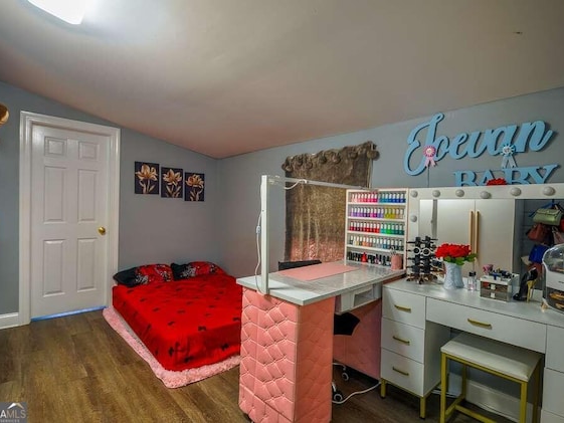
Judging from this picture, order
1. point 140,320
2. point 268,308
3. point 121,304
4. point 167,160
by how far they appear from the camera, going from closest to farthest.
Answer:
point 268,308, point 140,320, point 121,304, point 167,160

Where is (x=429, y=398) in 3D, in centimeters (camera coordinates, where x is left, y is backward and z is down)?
(-99, -199, 126)

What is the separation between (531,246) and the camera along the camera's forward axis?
177 centimetres

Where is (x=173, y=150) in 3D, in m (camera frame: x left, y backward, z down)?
(1.48, -4.09, -0.84)

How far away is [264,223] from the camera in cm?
163

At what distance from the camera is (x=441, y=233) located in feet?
6.96

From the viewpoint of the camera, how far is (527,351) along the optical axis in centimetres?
164

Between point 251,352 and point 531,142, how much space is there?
208cm

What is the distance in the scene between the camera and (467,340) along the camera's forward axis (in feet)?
5.77

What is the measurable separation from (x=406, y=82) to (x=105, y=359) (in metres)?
3.04

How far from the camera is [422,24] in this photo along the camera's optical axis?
4.67 ft

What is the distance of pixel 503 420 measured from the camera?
5.88 feet

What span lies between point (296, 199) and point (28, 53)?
2.57 m

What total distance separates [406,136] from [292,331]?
1.76 meters

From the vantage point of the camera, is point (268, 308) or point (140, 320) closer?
point (268, 308)

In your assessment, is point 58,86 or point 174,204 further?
point 174,204

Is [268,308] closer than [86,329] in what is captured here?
Yes

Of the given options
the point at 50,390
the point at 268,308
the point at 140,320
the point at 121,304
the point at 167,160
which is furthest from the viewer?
the point at 167,160

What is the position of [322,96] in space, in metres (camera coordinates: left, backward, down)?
(-0.30, -2.25, -0.86)

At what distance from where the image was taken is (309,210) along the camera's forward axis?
3197 mm

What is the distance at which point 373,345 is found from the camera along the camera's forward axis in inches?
83.0

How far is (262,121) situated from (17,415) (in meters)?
2.55

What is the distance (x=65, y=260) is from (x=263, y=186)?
3.01m
